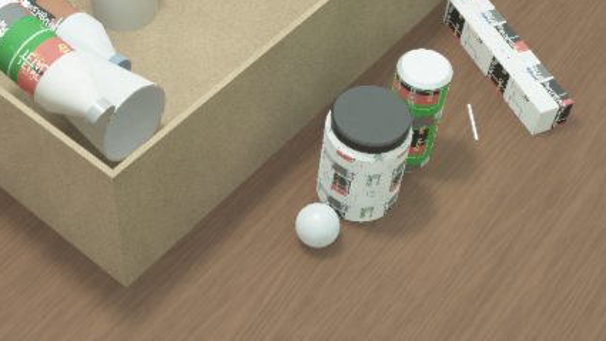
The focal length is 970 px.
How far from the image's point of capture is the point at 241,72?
86.0cm

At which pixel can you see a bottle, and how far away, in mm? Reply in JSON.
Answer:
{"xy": [37, 60], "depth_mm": 893}

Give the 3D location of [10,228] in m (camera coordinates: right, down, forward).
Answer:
(-0.288, 0.058, 0.939)

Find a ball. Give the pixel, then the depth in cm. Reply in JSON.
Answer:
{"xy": [317, 224], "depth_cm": 92.3}

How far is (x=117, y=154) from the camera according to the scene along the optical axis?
0.99 metres

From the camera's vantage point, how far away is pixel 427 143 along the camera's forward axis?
3.239 feet

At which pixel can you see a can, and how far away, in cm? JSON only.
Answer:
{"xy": [422, 99], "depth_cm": 92.8}

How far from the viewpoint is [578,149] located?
1.06 metres

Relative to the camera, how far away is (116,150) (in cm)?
99.4

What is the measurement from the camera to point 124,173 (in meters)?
0.79

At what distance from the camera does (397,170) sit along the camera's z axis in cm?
92.4

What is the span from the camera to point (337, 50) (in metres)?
1.01

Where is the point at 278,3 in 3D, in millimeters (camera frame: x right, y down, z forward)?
(-30, -201, 1164)
